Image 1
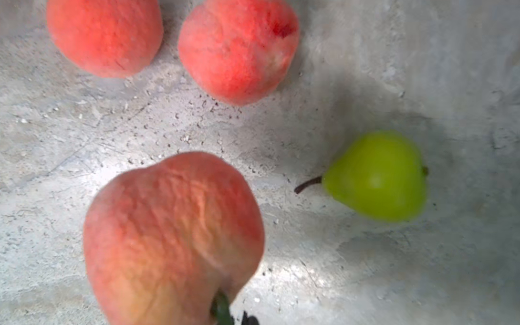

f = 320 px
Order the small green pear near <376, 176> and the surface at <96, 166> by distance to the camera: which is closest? The small green pear near <376, 176>.
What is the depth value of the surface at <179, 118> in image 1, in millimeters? 144 mm.
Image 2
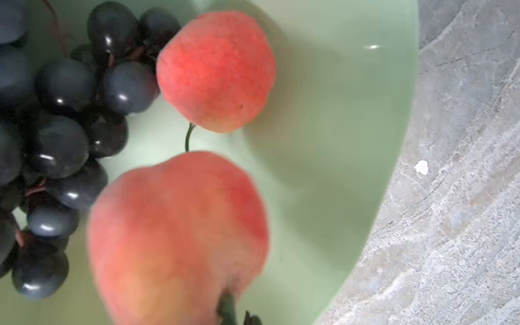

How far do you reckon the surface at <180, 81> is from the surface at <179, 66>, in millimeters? 5 mm.
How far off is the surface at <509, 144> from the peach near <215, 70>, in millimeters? 179 mm.
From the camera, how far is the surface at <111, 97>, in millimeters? 104 mm.
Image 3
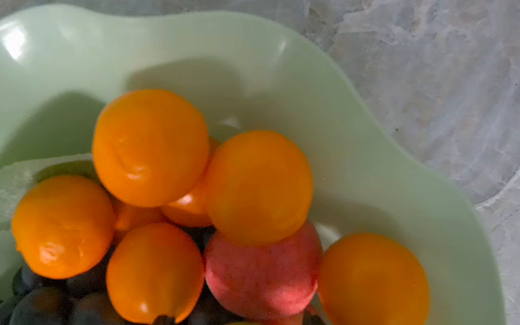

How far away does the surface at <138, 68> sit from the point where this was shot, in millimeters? 90 mm.
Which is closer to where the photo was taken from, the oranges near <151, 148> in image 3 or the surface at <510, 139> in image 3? The oranges near <151, 148> in image 3.
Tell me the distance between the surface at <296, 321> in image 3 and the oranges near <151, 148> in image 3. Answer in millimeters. 78 mm.
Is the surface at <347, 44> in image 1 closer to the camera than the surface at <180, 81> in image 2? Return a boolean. False
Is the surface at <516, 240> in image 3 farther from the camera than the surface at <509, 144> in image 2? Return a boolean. False
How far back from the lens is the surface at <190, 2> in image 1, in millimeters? 137 mm.
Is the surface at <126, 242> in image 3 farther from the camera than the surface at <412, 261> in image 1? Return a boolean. False
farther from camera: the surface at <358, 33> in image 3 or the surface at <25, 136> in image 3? The surface at <358, 33> in image 3.
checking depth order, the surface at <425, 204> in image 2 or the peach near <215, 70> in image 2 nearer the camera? The peach near <215, 70> in image 2.
